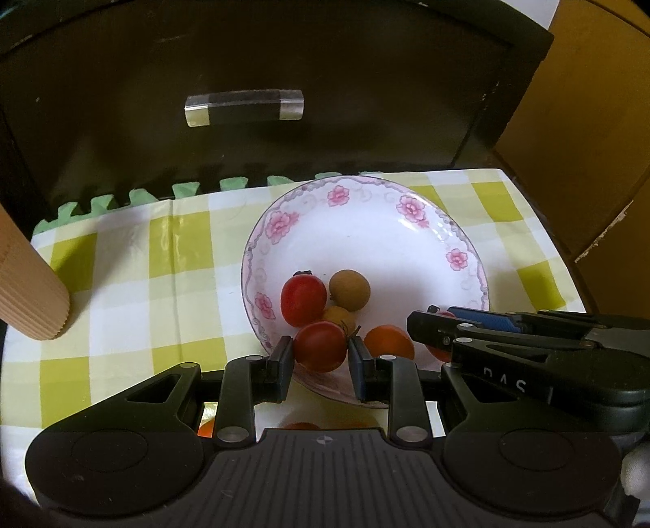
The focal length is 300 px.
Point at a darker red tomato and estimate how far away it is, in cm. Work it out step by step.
Position in the image: (303, 297)
Edges: (280, 300), (326, 300)
Apparent size = 326 - 280 = 46 px
Real size ≈ 2.9 cm
Depth = focal length · real size / apparent size = 300 · 2.9 / 46 = 18.9 cm
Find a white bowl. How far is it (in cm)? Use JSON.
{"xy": [371, 226], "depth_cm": 25.4}
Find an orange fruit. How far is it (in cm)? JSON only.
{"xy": [382, 340], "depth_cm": 18.1}
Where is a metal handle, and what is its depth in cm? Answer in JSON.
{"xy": [244, 105], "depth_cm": 19.2}
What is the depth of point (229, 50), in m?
0.16
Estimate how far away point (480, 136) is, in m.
0.27
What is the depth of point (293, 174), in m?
0.28
